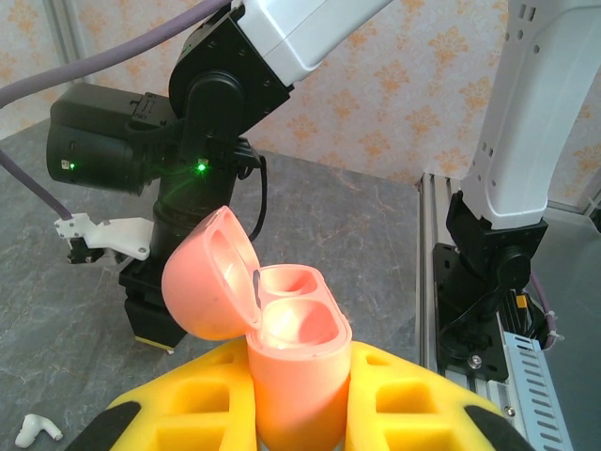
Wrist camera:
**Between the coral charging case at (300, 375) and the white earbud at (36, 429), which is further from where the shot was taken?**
The white earbud is further away.

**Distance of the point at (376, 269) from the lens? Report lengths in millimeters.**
The point at (376, 269) sits about 482 mm away.

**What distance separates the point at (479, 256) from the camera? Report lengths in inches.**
13.9 in, roughly.

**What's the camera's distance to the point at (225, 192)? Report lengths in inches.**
Looks like 11.1 in.

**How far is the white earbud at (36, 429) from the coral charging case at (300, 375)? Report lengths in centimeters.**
About 32.7 cm apart.

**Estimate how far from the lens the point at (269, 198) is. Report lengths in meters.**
It's 0.577 m away.

